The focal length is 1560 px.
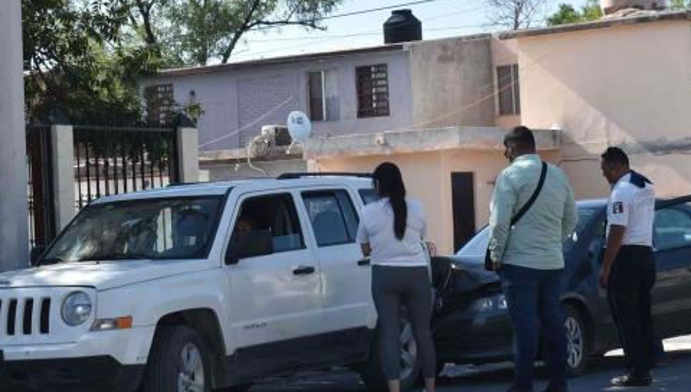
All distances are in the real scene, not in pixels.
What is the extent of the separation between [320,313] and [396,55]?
29.3 m

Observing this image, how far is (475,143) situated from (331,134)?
30.6 ft

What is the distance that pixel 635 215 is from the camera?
12030mm

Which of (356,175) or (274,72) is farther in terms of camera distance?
(274,72)

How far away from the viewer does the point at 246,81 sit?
43.7 m

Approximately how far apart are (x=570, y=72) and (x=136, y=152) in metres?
22.5

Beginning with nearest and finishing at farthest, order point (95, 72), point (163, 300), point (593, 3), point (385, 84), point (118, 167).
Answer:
point (163, 300), point (118, 167), point (95, 72), point (385, 84), point (593, 3)

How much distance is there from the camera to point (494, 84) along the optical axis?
41.6 meters

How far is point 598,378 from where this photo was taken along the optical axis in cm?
1324

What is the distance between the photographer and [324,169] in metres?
36.1

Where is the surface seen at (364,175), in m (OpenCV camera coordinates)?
(0.18, -0.19, 14.13)

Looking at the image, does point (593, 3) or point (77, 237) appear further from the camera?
point (593, 3)

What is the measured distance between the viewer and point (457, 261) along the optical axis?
45.5ft

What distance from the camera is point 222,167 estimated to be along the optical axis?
125ft

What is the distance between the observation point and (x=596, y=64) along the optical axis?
1472 inches

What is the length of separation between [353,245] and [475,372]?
2693 millimetres

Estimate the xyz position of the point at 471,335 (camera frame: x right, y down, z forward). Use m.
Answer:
(1.07, 1.18, 13.30)

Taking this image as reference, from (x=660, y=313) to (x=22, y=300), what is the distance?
6183 millimetres

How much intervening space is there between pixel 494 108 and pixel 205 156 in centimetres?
837

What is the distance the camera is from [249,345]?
11661 millimetres

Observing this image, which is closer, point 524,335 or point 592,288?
point 524,335

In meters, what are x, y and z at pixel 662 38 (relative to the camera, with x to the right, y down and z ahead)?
(7.39, -3.67, 36.21)

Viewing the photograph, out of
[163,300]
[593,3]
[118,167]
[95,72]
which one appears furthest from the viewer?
[593,3]
